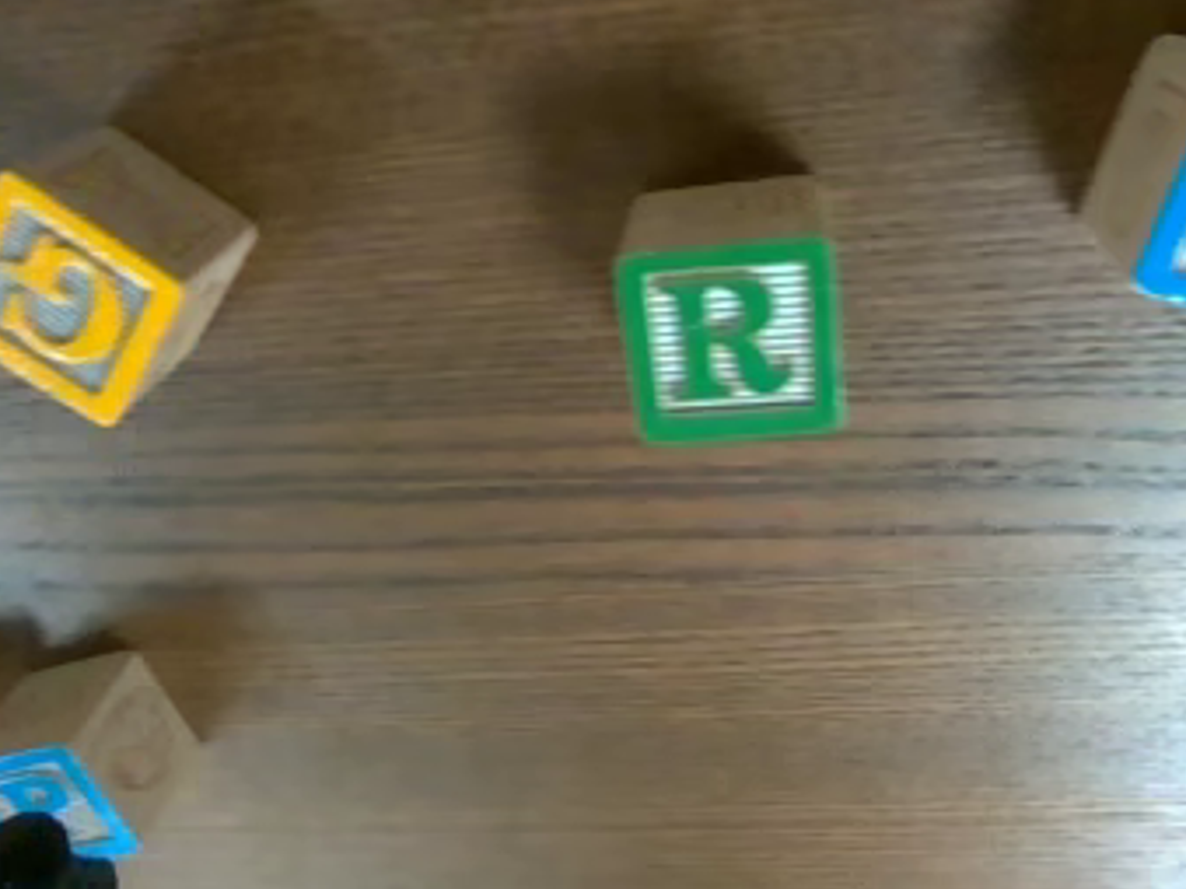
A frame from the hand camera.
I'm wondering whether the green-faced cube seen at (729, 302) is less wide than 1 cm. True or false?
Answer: false
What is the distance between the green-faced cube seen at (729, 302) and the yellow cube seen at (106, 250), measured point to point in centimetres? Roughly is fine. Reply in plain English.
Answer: About 9 cm.
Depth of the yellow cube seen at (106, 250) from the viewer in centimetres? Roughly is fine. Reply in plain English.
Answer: About 17 cm.
